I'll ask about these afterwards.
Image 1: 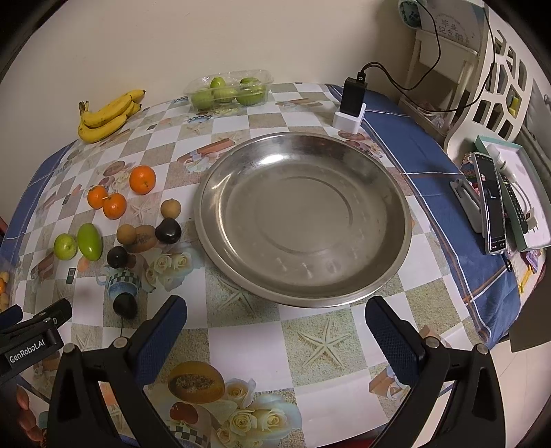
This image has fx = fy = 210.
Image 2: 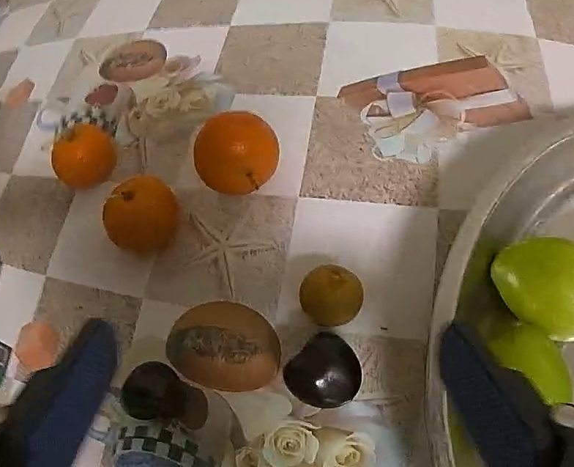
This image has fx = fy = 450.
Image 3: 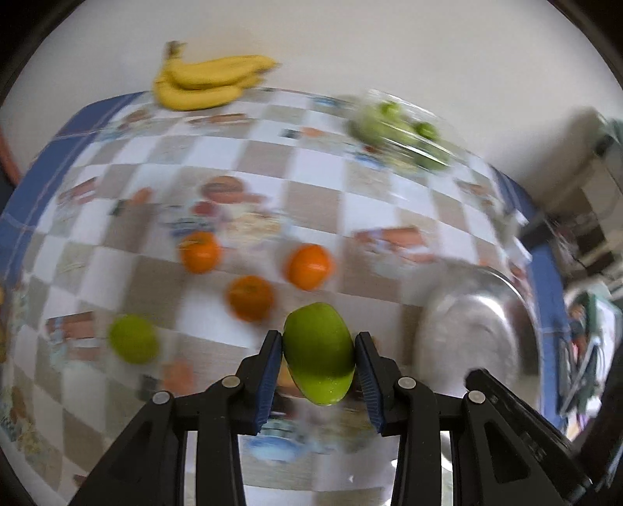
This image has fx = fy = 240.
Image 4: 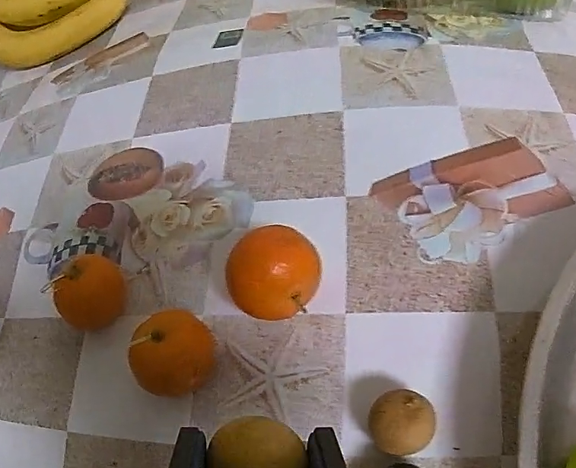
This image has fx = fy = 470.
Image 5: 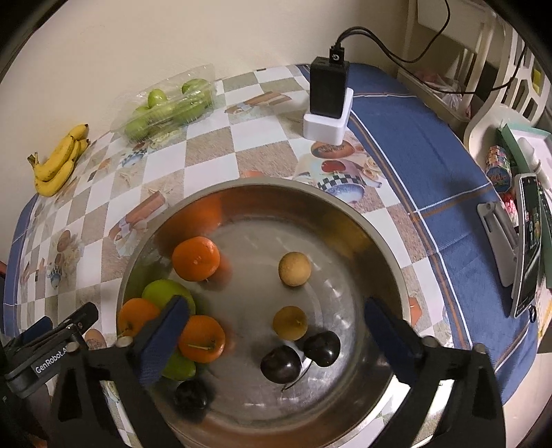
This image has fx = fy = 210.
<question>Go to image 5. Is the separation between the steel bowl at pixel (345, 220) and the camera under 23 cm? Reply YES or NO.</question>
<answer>YES</answer>
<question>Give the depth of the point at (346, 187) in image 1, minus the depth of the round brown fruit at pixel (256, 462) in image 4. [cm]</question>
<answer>15.6</answer>
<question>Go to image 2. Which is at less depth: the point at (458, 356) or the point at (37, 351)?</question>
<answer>point at (458, 356)</answer>
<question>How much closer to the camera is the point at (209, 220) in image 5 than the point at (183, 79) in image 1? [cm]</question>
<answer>22.0</answer>
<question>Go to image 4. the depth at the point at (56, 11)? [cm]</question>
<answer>35.7</answer>
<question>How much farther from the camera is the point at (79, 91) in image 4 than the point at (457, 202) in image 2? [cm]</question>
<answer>13.8</answer>
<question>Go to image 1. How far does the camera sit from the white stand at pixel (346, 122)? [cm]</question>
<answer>32.1</answer>
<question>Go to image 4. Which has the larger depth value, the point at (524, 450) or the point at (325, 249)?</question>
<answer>point at (325, 249)</answer>
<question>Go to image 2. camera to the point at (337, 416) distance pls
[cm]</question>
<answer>17.2</answer>
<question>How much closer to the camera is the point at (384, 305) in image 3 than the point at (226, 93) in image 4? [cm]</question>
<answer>6.9</answer>
